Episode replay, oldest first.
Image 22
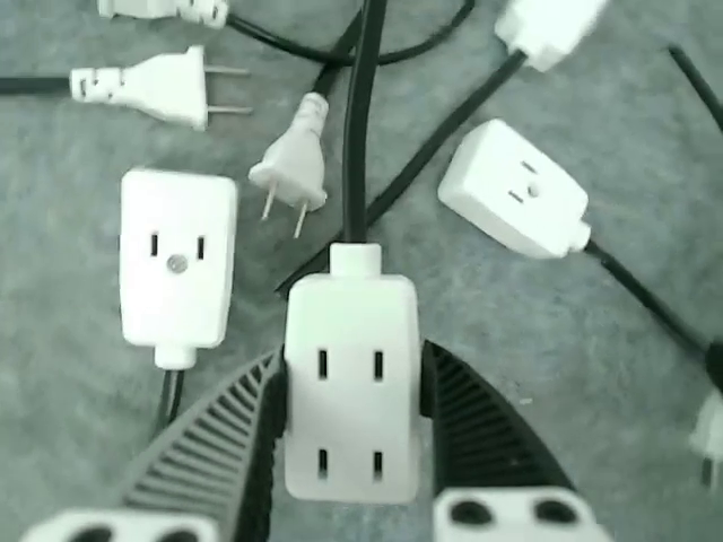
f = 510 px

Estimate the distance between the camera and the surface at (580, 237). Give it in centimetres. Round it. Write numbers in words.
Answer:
Nineteen centimetres
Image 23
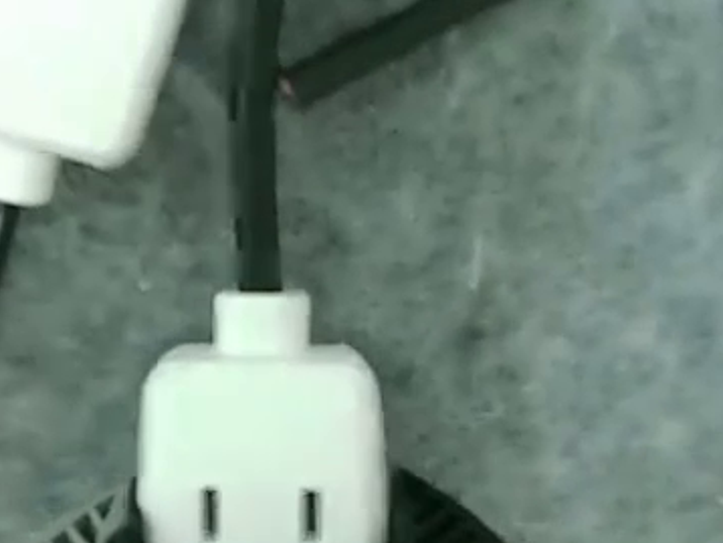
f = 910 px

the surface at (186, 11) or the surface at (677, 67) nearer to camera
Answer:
The surface at (186, 11)
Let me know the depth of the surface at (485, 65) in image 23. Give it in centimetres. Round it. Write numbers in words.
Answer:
Thirteen centimetres
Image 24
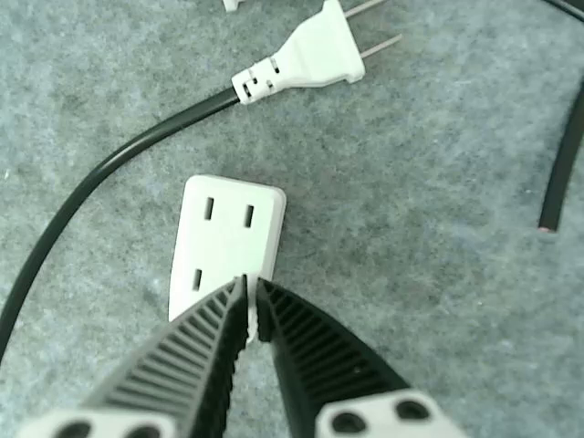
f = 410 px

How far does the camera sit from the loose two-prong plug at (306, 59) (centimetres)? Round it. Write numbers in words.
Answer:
Twelve centimetres
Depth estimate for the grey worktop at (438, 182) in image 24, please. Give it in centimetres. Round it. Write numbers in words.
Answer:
Thirteen centimetres
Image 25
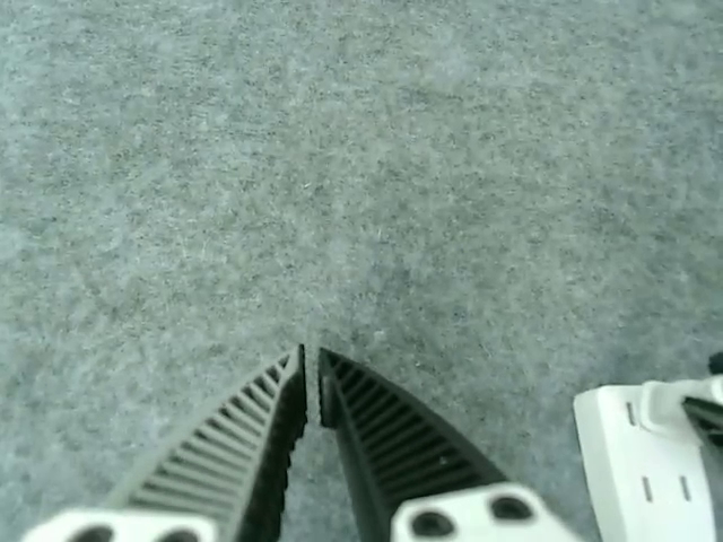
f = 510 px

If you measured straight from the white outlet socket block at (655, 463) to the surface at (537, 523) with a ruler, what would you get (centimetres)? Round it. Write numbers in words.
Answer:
Eleven centimetres
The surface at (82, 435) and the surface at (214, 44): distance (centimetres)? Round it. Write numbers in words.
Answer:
Seventeen centimetres
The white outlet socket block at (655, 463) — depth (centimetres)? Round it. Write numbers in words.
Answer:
Fifteen centimetres
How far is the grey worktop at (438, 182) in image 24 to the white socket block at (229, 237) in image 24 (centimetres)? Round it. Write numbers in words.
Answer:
Seven centimetres
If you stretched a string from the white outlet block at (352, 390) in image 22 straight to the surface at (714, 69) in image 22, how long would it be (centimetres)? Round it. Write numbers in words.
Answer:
Twenty-four centimetres
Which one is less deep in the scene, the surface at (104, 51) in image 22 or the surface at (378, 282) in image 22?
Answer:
The surface at (378, 282) in image 22
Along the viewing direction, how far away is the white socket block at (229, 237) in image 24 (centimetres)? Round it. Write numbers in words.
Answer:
Twelve centimetres
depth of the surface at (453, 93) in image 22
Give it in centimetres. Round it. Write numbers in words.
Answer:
Twenty centimetres
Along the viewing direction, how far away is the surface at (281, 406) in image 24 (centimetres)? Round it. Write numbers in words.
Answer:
Fourteen centimetres
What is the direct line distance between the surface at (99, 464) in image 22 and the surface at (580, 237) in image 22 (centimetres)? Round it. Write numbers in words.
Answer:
Eighteen centimetres
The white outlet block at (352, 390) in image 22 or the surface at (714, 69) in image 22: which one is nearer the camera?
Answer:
The white outlet block at (352, 390) in image 22
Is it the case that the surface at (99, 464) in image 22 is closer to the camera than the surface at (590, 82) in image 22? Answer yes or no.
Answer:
Yes
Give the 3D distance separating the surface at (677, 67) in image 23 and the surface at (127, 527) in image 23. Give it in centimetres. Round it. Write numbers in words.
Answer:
Ten centimetres
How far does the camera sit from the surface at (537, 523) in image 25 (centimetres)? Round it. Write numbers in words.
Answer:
Six centimetres
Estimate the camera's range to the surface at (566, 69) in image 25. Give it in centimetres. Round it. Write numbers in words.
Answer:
Twenty-five centimetres
